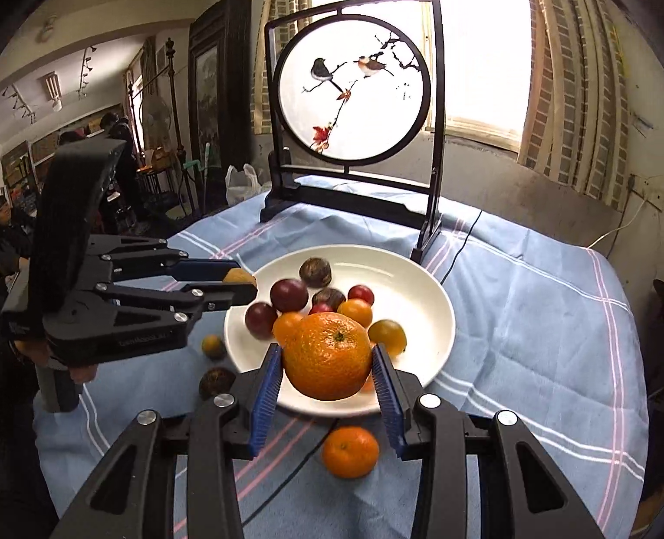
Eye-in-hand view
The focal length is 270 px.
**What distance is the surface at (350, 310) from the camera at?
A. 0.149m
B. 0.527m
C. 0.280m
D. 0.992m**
C. 0.280m

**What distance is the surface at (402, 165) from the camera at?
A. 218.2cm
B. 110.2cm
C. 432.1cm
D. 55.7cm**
B. 110.2cm

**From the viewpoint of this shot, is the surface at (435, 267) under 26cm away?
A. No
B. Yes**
A. No

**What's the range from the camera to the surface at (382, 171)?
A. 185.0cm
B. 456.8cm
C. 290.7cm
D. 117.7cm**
D. 117.7cm

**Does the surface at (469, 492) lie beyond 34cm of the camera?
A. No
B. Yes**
A. No

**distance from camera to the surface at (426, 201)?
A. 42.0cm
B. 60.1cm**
B. 60.1cm

